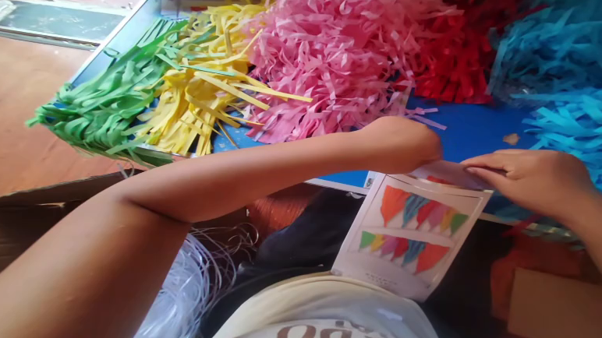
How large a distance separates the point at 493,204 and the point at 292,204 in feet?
2.303

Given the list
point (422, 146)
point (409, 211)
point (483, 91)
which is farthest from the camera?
point (483, 91)

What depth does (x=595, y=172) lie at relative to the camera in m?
0.255

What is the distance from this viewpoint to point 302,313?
0.323 meters

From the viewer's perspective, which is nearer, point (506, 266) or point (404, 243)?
point (404, 243)

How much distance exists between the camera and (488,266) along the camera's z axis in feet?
1.234

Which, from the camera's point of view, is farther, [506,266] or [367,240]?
[506,266]

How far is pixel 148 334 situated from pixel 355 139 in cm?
49.4

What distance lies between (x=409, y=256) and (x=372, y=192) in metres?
0.125

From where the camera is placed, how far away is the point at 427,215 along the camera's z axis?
27.7 cm

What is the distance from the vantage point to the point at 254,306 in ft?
1.257

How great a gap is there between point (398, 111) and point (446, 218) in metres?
0.218

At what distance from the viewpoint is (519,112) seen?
12.59 inches

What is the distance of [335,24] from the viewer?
36.7cm

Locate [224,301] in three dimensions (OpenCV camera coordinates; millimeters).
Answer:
(-112, 270, 420)

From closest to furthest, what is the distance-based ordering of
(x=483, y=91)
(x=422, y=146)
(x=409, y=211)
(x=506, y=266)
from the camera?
(x=422, y=146) < (x=409, y=211) < (x=483, y=91) < (x=506, y=266)

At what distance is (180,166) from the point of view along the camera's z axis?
0.250 metres

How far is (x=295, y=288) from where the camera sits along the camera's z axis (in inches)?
14.86

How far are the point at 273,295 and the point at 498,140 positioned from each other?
448 mm

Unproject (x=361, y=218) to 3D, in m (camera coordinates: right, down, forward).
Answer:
(0.085, 0.090, 0.332)

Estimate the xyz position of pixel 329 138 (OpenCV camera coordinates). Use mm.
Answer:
(27, -38, 227)

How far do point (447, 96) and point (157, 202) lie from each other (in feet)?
1.377
